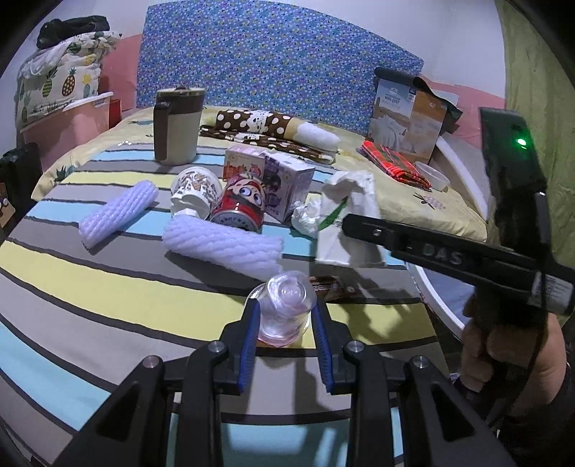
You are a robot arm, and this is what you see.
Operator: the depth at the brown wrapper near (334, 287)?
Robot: 18.6 cm
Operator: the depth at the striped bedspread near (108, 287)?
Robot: 14.5 cm
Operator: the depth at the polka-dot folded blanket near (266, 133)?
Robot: 71.5 cm
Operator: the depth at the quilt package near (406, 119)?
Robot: 94.2 cm
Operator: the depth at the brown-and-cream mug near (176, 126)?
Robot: 28.7 cm
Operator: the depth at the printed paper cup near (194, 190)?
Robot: 22.2 cm
